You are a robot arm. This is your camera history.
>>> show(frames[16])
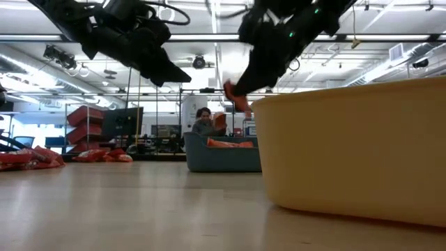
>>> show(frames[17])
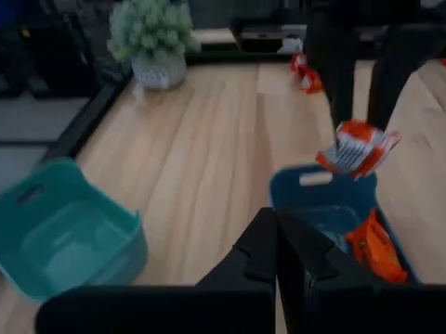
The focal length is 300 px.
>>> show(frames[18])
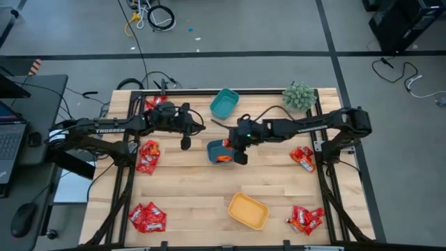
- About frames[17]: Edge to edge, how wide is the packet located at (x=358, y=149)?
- 3.1 cm
